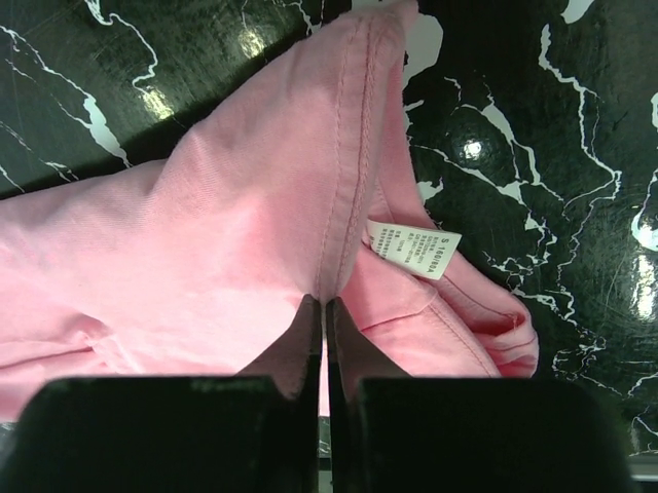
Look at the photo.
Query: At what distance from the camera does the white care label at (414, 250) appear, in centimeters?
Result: From the viewpoint of this photo, the white care label at (414, 250) is 17.9 cm away.
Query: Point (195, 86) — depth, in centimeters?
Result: The range from the camera to point (195, 86) is 14.8 cm.
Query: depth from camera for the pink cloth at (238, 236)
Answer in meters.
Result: Relative to the camera, the pink cloth at (238, 236) sits at a depth of 0.168 m.
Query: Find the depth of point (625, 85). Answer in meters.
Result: Relative to the camera, point (625, 85) sits at a depth of 0.126 m.
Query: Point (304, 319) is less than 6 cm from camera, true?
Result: nope
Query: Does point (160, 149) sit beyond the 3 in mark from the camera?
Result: yep
